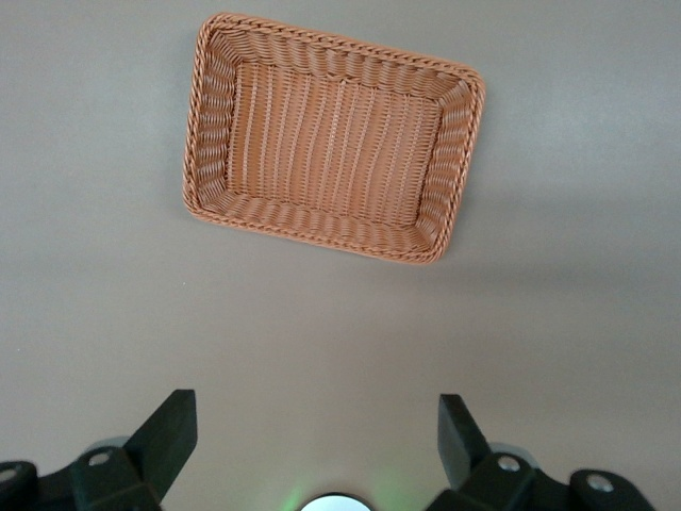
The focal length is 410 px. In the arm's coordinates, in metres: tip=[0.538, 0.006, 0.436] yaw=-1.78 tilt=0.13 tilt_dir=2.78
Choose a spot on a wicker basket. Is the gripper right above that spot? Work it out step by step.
Wicker basket: at (330, 141)
Spot straight below the gripper: (341, 245)
Offset right in the picture ≈ -0.013 m
Offset up in the picture ≈ 0.134 m
Picture right, in the arm's axes = (cos(yaw), sin(yaw)) = (cos(-1.78), sin(-1.78)) = (-0.208, -0.978)
Picture up, in the arm's axes = (-sin(yaw), cos(yaw)) = (0.978, -0.208)
Move = offset right · picture right + offset up · picture up = -0.013 · (-0.208, -0.978) + 0.134 · (0.978, -0.208) = (0.134, -0.015) m
Goal = tip + move = (0.538, 0.006) + (0.134, -0.015) = (0.672, -0.009) m
Length of the move = √(0.134² + (-0.015)²) = 0.135 m
Lined up (within 0.02 m)? 0.135 ≥ 0.02, so no
